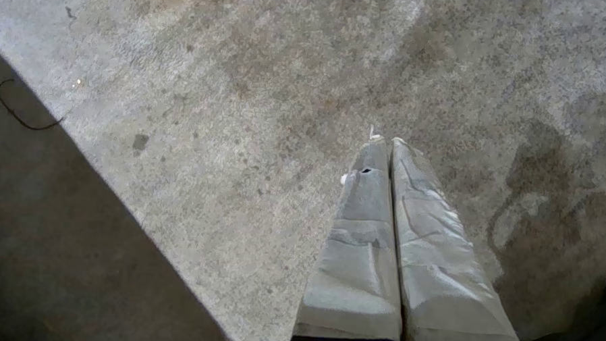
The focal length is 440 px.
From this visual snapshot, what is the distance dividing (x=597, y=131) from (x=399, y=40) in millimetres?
276

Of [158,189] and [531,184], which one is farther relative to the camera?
[158,189]

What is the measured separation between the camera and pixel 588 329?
35.3 centimetres

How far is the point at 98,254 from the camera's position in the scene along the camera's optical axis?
611mm

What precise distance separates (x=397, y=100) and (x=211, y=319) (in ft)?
1.240

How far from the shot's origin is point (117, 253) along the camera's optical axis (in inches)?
23.91

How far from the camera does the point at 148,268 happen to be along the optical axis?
60.2 cm

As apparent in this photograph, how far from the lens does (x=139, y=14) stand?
0.595 m

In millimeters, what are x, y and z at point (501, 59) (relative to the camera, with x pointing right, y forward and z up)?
(252, 532, 141)

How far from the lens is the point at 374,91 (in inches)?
21.86

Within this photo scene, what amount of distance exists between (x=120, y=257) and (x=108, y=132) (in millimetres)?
167

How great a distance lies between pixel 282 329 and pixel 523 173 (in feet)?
1.224

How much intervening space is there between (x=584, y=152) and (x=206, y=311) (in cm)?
53.3

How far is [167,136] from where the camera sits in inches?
23.38

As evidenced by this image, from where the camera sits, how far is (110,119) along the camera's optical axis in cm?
60.4

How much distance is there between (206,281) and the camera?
0.592 m

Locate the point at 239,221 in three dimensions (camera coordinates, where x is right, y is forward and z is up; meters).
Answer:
(-0.081, 0.584, -0.067)

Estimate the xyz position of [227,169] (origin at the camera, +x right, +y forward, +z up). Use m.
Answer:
(-0.098, 0.584, 0.002)

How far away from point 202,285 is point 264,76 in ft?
0.940

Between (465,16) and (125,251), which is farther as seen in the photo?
(125,251)

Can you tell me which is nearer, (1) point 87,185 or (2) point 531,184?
(2) point 531,184
